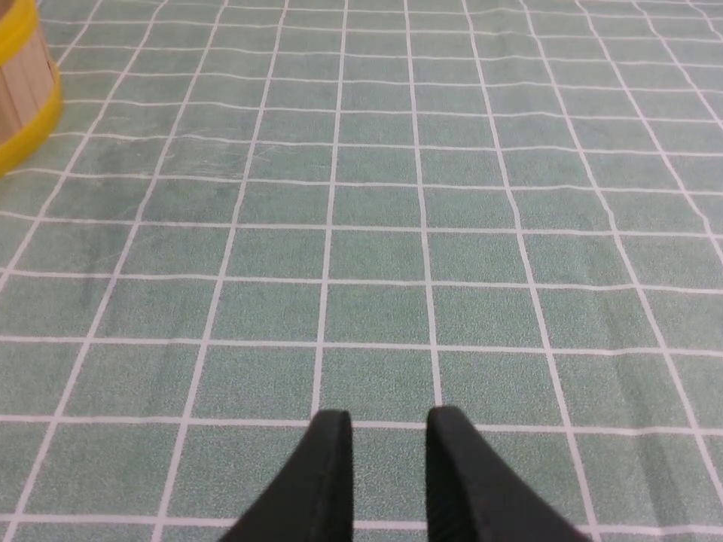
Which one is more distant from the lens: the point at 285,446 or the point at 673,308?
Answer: It would be the point at 673,308.
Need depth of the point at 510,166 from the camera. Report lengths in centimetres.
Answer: The point at 510,166 sits about 39.8 centimeters away.
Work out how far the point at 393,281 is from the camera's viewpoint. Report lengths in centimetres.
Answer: Close to 32.3 centimeters.
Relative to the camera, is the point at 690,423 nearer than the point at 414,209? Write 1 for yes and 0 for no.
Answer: 1
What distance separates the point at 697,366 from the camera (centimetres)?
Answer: The point at 697,366 sits about 28.6 centimeters away.
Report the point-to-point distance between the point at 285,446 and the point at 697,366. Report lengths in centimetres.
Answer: Estimated: 17.3 centimeters.
